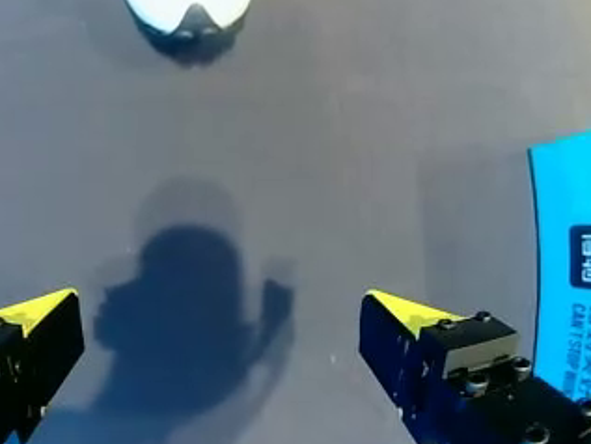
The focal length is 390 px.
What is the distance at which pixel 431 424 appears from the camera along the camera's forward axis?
3.12 inches

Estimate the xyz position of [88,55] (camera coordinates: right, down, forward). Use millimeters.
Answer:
(-147, -118, 235)

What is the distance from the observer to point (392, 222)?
29.5 cm

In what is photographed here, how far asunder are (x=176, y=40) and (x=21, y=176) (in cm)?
15.2

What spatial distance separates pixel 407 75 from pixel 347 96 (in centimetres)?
6.0

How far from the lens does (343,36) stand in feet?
0.933

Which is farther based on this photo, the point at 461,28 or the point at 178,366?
the point at 461,28

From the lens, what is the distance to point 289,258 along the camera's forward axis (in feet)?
0.904

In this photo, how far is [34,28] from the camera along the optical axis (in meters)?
0.222

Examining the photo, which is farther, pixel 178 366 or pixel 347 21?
pixel 347 21

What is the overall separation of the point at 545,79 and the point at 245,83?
329 millimetres

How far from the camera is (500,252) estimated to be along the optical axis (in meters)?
0.325

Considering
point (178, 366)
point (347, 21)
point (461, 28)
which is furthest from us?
point (461, 28)

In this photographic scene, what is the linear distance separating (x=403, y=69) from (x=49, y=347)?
1.004 feet

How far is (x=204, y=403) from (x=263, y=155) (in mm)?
186

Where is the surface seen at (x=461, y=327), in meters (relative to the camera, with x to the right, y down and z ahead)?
(0.043, 0.028, 0.092)

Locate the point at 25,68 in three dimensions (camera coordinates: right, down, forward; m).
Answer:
(-0.198, -0.109, 0.222)

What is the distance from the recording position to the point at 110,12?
0.238 metres

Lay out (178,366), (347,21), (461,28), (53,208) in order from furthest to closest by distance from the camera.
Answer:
1. (461,28)
2. (347,21)
3. (178,366)
4. (53,208)

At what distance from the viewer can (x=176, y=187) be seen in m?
0.255

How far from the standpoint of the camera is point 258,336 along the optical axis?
0.271m

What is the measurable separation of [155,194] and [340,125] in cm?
14.2

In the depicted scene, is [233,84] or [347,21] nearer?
[233,84]
